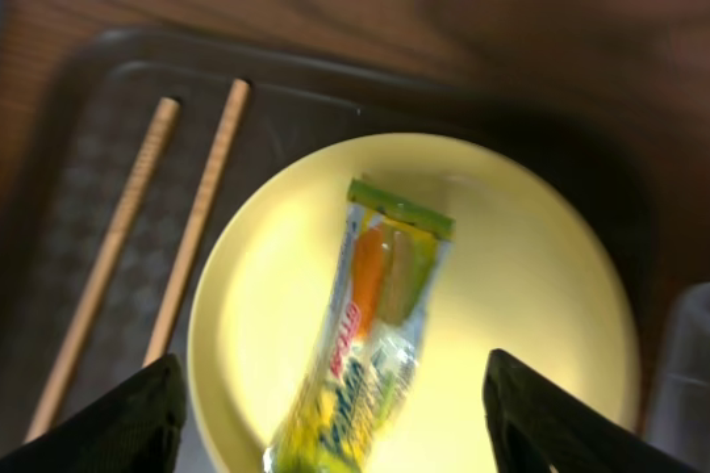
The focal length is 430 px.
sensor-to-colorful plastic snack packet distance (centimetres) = 18.8
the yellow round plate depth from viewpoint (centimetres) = 19.3
